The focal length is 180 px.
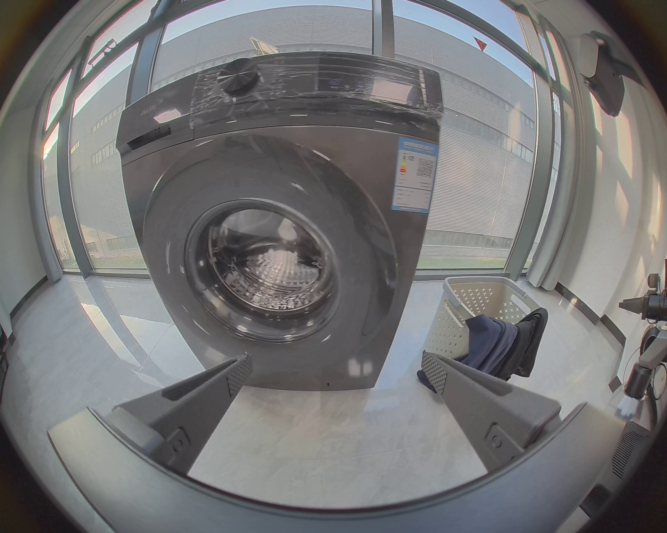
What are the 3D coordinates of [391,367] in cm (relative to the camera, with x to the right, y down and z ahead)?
(23.1, 40.1, 63.4)

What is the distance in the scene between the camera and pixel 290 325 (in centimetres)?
39.4

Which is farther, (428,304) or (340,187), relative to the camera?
(428,304)

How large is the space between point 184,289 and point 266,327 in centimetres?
19.8

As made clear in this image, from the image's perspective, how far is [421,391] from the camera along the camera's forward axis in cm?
53.5

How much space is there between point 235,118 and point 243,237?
196 mm

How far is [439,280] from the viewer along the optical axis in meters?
1.220

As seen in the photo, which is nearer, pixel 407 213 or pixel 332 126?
pixel 332 126

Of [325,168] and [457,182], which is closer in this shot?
[325,168]

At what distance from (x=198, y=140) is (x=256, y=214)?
0.150m

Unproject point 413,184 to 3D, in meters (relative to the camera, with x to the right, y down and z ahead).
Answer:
(0.121, -0.124, 0.244)

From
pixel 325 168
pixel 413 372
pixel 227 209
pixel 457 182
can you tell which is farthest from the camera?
pixel 457 182

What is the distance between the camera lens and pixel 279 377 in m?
0.484

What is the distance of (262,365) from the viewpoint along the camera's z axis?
0.395 metres

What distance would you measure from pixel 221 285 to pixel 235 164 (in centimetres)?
28.7

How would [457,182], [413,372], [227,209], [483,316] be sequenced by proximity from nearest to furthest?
1. [227,209]
2. [483,316]
3. [413,372]
4. [457,182]

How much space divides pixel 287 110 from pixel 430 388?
85.0 cm

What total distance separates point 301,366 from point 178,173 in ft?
1.457

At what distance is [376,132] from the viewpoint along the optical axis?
20.8cm

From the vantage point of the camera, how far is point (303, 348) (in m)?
0.368

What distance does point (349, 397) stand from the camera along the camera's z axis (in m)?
0.531

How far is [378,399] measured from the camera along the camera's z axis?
52.1cm

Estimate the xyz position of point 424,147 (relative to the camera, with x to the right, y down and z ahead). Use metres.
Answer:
(0.135, -0.173, 0.218)
